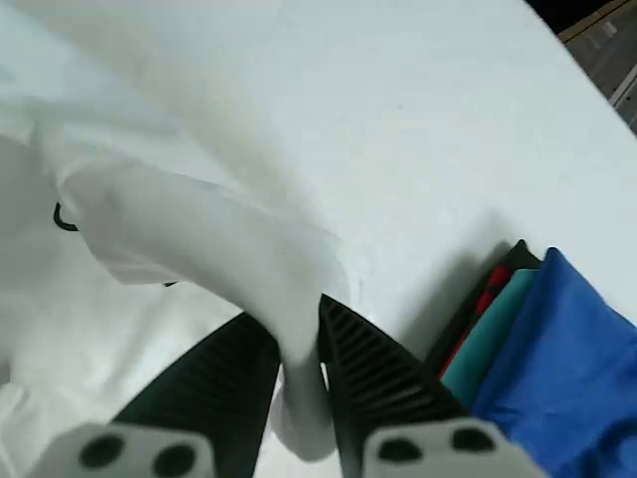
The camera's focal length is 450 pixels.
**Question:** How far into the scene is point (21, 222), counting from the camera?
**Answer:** 24.3 cm

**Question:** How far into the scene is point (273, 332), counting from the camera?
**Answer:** 12.1 cm

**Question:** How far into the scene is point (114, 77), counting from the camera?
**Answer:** 26.3 cm

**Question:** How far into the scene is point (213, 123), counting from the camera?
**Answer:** 27.8 cm

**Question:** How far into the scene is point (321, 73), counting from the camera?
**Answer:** 30.1 cm

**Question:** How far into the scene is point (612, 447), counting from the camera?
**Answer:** 25.6 cm

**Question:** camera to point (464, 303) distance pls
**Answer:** 31.1 cm

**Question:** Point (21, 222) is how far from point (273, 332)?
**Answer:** 19.8 cm

